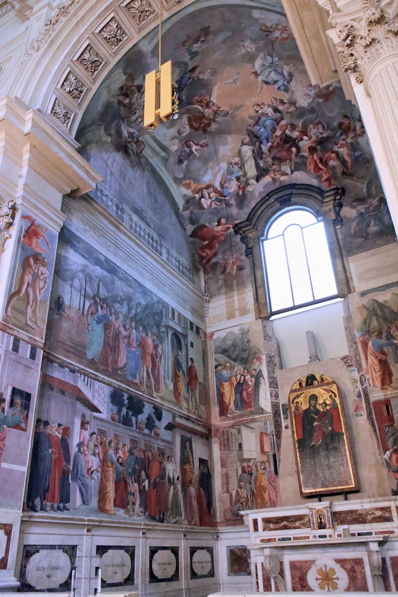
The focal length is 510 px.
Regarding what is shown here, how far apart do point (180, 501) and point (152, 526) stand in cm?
133

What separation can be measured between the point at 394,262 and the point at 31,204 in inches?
337

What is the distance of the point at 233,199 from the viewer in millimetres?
15164

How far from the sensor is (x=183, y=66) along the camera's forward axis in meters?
12.6

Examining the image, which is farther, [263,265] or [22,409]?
[263,265]

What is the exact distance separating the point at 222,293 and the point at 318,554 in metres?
7.48

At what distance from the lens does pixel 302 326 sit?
13242 millimetres

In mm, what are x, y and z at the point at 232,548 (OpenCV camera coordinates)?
(789, 5825, 11852)

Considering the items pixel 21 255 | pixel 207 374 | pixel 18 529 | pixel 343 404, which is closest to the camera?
pixel 18 529

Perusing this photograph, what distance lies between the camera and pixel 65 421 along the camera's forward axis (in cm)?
857

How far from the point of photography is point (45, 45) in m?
10.2

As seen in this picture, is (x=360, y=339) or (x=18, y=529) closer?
(x=18, y=529)

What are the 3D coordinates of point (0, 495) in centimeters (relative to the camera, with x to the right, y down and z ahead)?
(-268, 266, 687)

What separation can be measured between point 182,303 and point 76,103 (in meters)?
5.70

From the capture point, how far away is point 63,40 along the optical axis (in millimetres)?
10305

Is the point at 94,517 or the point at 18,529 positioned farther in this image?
the point at 94,517

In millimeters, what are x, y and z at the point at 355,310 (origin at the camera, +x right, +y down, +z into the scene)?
(3816, 284, 12375)

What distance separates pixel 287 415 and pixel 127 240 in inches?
225

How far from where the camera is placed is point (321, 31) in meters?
8.91

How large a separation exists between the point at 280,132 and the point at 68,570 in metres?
11.5

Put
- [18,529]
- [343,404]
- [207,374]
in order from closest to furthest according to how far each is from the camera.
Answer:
[18,529] < [343,404] < [207,374]

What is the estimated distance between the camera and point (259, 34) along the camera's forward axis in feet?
40.0

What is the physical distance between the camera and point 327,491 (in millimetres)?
11164
